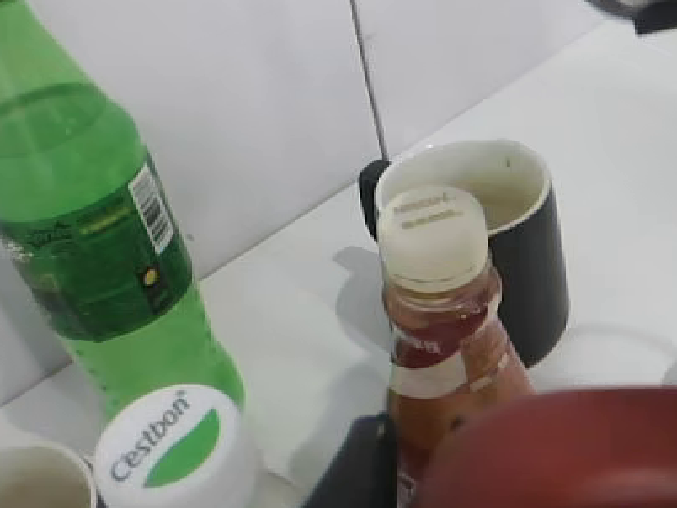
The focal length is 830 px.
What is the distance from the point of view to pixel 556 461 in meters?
0.069

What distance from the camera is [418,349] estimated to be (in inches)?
10.06

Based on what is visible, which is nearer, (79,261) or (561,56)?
(79,261)

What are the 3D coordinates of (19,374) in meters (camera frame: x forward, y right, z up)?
(0.447, -0.165, -0.063)

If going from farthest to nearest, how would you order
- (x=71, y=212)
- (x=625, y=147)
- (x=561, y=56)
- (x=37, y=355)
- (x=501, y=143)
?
(x=561, y=56), (x=625, y=147), (x=37, y=355), (x=501, y=143), (x=71, y=212)

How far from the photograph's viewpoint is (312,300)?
0.461 meters

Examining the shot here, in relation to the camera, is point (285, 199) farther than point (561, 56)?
No

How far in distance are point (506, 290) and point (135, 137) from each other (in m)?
0.165

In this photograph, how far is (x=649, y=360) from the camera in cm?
37.8

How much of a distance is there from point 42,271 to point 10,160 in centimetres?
4.2

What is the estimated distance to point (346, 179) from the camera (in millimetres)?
539

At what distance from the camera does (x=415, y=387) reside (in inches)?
10.41

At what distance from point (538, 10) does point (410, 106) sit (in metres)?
0.130

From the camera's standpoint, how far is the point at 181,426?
0.181m

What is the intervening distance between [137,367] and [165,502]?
18.0 cm

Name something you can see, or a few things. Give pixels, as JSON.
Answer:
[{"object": "white-capped clear bottle", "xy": [175, 458]}]

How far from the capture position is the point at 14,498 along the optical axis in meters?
0.315

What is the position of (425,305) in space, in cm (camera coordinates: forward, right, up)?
(24.5, 2.6, -1.5)
